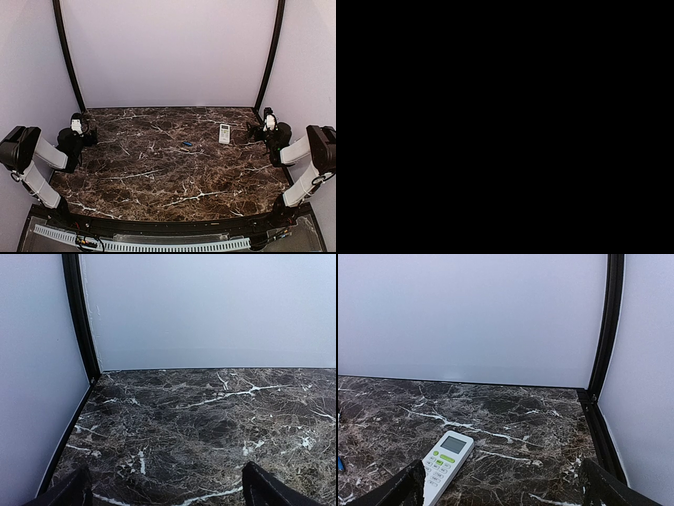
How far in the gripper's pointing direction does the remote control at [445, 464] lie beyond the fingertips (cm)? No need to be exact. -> 10 cm
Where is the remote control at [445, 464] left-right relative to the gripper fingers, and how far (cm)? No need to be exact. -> left 8 cm
